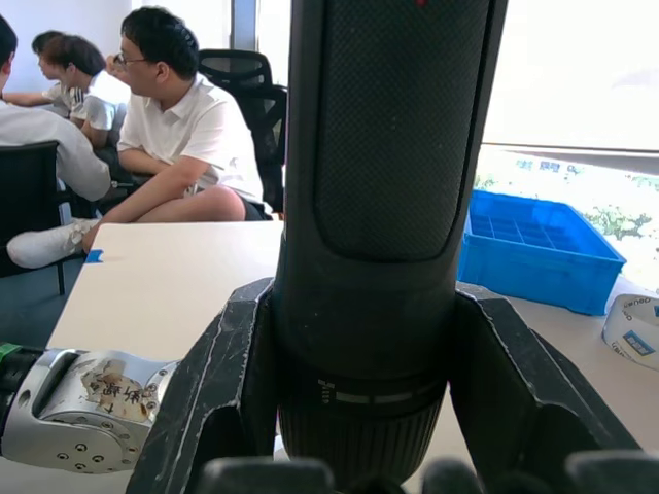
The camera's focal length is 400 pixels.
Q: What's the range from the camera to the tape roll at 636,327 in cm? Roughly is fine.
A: 41 centimeters
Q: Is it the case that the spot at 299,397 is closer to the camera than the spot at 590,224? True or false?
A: true
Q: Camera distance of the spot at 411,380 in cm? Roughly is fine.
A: 8 centimeters
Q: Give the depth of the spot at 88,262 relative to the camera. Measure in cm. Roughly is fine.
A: 53 centimeters
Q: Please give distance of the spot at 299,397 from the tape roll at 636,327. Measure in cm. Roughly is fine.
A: 47 centimeters
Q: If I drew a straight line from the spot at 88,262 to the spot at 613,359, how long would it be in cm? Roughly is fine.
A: 64 centimeters
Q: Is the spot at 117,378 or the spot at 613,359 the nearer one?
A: the spot at 117,378
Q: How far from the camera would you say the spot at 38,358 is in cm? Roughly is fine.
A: 23 centimeters
